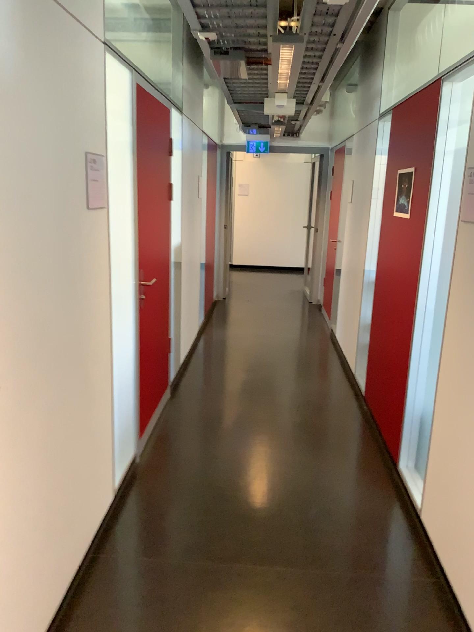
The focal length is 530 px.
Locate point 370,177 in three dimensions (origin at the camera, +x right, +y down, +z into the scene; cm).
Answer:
(111, -108, 433)

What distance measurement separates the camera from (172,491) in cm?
282

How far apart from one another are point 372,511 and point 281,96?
104 inches

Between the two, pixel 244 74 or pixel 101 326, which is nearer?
pixel 101 326

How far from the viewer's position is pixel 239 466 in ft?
10.2

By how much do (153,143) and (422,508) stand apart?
2.50 m

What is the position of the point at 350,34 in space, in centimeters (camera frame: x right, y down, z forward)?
(57, -137, 263)

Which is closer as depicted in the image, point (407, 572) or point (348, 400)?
point (407, 572)

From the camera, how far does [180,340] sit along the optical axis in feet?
14.3

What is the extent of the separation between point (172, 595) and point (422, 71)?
3.67 m

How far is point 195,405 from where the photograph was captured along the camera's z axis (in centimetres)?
398

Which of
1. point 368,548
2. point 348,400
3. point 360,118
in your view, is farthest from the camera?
point 360,118

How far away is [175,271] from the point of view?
396 centimetres

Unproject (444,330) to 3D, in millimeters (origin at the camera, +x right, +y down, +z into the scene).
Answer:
(950, 99, 2395)

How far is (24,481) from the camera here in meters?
1.56

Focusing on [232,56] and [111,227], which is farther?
[232,56]

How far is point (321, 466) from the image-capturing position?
3.12 m

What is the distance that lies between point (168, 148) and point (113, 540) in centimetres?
249

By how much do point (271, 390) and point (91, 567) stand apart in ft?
7.60

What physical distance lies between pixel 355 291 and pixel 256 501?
2.52 m

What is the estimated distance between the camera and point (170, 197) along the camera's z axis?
3717 mm

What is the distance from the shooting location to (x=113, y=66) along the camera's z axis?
2.32 meters

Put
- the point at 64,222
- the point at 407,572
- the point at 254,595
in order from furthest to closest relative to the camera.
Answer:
the point at 407,572 → the point at 254,595 → the point at 64,222
